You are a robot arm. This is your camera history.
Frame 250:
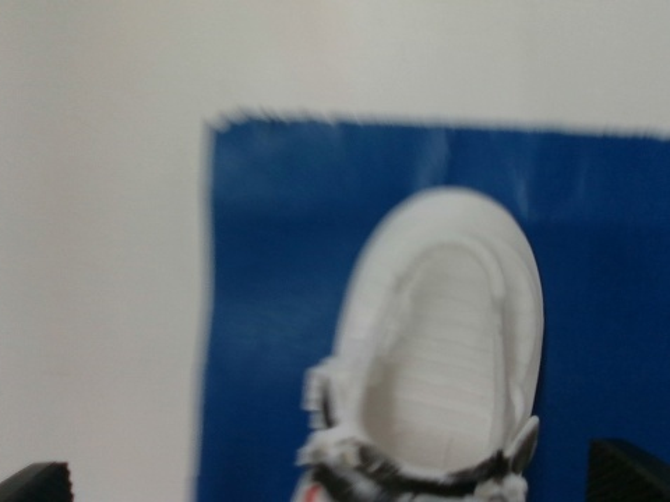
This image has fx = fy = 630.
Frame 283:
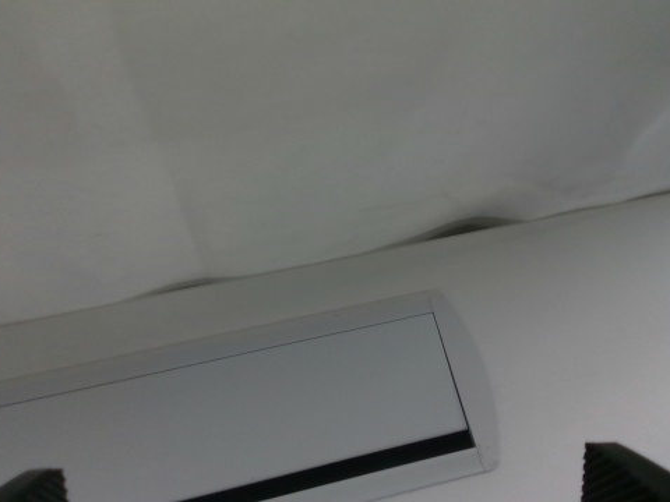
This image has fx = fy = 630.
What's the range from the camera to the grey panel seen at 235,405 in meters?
about 0.421 m

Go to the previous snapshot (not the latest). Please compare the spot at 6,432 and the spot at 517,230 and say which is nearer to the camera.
the spot at 517,230

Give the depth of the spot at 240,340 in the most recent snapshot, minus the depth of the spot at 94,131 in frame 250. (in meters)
0.268 m

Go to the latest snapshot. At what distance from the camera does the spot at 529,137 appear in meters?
about 0.357 m

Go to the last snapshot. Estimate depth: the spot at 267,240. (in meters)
about 0.409 m

